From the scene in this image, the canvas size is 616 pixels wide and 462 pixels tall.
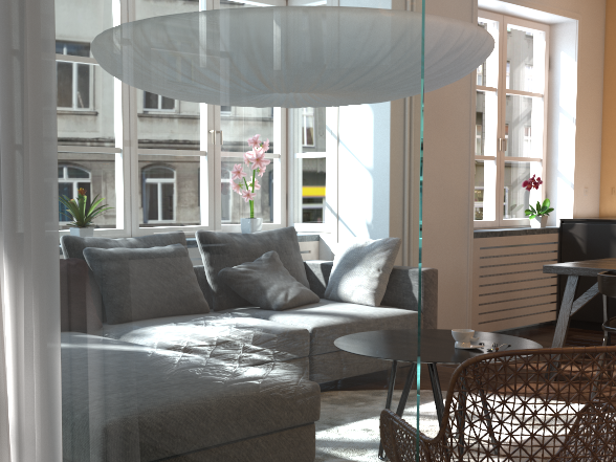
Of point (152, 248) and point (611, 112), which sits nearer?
point (152, 248)

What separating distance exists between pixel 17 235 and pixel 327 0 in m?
1.14

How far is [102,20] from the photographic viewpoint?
2.32 meters

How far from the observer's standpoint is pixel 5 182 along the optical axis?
8.05 ft

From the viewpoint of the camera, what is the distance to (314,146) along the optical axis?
5.99 ft

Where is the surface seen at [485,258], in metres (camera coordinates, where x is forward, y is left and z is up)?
(7.04, -1.33, -0.21)

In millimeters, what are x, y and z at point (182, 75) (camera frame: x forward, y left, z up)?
(2102, 284, 350)

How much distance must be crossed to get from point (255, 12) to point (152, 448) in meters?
1.07

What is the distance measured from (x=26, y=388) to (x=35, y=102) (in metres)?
0.73

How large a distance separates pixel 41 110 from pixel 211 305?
711 millimetres

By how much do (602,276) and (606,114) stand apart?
11.7ft

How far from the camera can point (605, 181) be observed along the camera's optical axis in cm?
815

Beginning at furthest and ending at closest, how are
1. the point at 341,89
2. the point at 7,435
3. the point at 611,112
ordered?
the point at 611,112, the point at 341,89, the point at 7,435

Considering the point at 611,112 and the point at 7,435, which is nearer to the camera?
the point at 7,435

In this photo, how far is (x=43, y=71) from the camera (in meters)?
2.33

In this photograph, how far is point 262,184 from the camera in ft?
6.34

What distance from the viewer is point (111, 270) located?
2.33 meters

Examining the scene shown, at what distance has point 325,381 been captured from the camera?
1.82 meters

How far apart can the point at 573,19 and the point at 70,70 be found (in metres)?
6.12

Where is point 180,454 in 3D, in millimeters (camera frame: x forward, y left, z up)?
(2154, 301, -528)

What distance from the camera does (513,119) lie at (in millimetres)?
54025

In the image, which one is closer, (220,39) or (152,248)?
(220,39)

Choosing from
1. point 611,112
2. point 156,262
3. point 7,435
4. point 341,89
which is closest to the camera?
point 7,435
